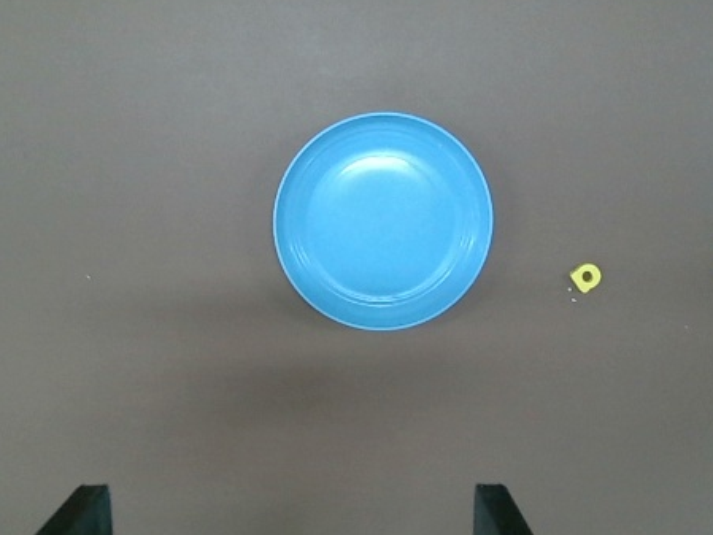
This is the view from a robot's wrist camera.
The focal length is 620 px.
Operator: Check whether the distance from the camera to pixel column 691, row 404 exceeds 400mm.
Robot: yes
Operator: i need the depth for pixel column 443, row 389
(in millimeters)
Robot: about 612mm
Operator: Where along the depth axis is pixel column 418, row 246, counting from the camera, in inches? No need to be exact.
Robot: about 23in
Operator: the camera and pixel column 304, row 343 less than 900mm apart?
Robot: yes
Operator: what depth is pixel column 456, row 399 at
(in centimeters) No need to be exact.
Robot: about 61cm
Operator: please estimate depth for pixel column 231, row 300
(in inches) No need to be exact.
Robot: about 23in
